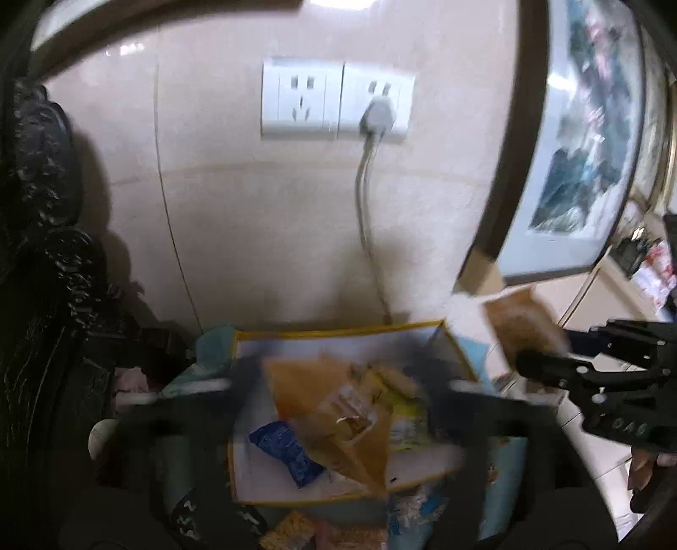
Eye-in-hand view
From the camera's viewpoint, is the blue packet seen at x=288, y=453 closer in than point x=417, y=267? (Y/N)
Y

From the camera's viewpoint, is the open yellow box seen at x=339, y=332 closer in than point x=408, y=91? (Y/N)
N

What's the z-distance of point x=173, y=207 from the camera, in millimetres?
~274 mm

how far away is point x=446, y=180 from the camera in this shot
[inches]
~12.9 in

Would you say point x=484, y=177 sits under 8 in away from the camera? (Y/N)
N

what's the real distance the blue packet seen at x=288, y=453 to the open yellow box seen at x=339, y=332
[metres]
~0.184 m

